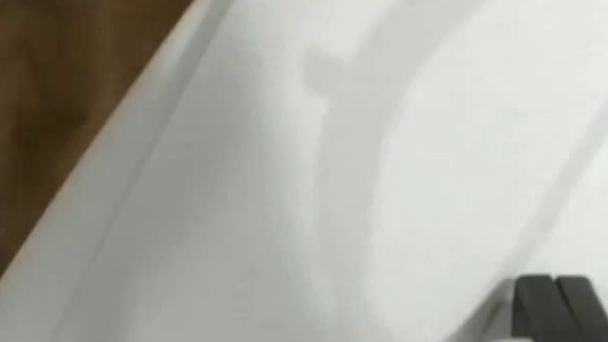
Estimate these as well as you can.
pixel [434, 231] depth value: 194 mm
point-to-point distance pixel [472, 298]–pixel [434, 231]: 19 mm
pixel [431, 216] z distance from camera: 195 mm
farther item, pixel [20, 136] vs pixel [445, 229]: pixel [20, 136]
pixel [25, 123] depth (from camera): 846 mm
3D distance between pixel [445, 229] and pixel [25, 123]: 724 mm
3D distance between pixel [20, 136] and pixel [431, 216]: 719 mm
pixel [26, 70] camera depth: 858 mm
